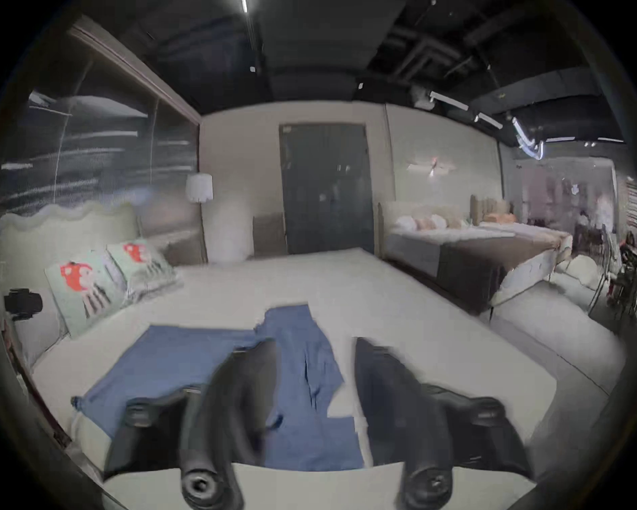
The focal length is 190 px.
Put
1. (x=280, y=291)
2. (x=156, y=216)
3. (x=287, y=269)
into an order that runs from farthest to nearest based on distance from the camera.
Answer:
1. (x=156, y=216)
2. (x=287, y=269)
3. (x=280, y=291)

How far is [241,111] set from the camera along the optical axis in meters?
2.42

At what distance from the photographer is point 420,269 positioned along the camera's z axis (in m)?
1.99

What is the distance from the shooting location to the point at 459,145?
2923 millimetres

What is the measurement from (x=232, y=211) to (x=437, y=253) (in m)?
2.82

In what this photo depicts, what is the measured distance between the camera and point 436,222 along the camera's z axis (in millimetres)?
2588

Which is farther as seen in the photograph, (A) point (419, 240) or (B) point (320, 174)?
(B) point (320, 174)

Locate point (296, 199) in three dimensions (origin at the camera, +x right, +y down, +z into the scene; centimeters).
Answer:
(-33.8, -86.3, 286.5)

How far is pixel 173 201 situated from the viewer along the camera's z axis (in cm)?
192.5

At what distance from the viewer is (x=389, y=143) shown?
111.33 inches

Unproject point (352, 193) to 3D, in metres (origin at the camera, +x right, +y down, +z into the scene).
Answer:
(0.553, -0.983, 2.956)

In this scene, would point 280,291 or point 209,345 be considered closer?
point 209,345

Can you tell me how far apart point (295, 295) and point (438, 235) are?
2.03 metres

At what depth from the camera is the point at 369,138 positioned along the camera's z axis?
277.8 centimetres

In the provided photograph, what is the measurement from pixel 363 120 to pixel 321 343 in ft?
11.37

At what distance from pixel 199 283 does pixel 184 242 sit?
1.69 m

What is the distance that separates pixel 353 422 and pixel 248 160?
318.4 cm

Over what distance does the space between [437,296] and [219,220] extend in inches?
118.54

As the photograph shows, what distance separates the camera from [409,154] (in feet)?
9.44

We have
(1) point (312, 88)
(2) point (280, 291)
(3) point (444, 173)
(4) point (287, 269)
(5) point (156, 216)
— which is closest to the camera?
(2) point (280, 291)

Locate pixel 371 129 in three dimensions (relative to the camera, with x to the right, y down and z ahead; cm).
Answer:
(90.0, -213.7, 274.8)

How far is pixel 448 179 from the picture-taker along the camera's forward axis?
304.8 cm

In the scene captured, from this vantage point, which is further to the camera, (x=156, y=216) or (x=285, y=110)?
(x=285, y=110)
